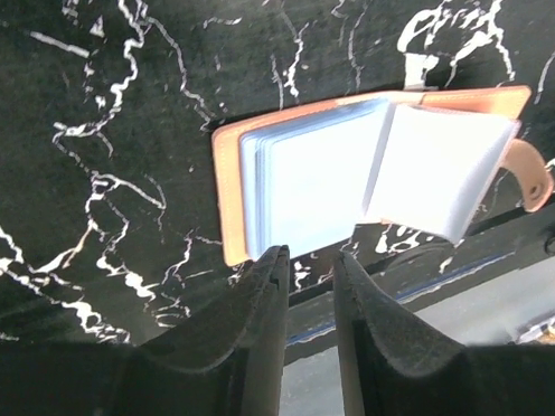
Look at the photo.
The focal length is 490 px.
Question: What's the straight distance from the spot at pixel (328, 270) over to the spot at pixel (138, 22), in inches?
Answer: 9.3 inches

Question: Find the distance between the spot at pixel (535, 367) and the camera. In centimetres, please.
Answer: 3.1 centimetres

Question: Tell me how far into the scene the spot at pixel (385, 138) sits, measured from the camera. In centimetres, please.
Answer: 23.6 centimetres

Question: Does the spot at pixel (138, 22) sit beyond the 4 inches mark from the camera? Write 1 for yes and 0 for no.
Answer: 1

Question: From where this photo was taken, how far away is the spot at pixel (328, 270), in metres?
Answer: 0.354 metres

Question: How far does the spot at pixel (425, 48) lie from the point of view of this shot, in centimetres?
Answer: 21.2 centimetres

